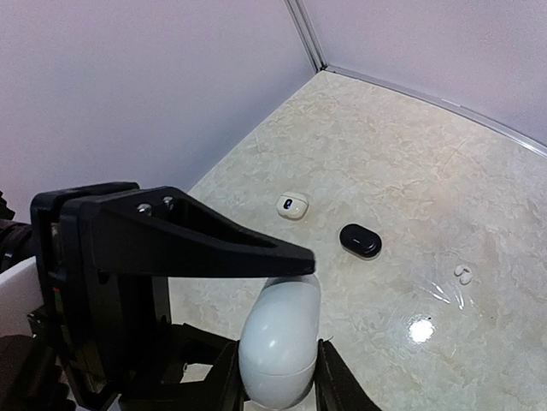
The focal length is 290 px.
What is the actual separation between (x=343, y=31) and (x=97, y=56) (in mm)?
540

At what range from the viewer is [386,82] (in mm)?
602

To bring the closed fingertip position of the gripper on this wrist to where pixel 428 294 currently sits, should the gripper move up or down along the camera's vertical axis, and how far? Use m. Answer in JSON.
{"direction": "down", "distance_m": 0.068}

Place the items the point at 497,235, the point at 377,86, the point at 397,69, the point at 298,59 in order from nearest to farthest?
the point at 497,235 → the point at 397,69 → the point at 377,86 → the point at 298,59

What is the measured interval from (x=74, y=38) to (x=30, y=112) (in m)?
0.163

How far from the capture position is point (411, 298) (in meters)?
0.351

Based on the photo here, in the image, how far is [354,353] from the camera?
34.3 centimetres

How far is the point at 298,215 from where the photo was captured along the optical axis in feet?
1.614

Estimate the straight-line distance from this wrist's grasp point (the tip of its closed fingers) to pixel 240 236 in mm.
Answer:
50

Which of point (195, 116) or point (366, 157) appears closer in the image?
point (366, 157)

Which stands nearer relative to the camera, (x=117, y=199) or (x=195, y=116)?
(x=117, y=199)

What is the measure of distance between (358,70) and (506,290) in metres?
0.600

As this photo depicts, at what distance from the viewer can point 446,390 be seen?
0.870ft

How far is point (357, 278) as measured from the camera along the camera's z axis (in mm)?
399

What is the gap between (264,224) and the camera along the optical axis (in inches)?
20.51

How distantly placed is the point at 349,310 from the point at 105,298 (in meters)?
0.353

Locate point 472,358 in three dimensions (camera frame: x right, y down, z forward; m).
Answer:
(0.248, 0.193, 0.272)

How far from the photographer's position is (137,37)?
1.535ft

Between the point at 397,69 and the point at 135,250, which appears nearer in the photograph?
the point at 135,250

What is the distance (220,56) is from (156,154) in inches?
10.57

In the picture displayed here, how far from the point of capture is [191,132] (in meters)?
0.653

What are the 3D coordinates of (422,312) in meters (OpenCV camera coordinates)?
(0.196, 0.142, 0.335)

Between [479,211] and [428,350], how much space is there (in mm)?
219

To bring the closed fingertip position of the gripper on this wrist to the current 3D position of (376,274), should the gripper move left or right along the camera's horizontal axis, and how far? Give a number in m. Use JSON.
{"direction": "right", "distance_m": 0.144}

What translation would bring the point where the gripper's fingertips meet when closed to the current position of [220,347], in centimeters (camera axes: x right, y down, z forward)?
(-2.9, 2.0, 4.2)

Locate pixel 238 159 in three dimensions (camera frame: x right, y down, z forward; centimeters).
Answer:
(-8.3, -10.1, 65.0)

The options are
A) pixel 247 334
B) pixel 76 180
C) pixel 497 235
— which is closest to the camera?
pixel 247 334
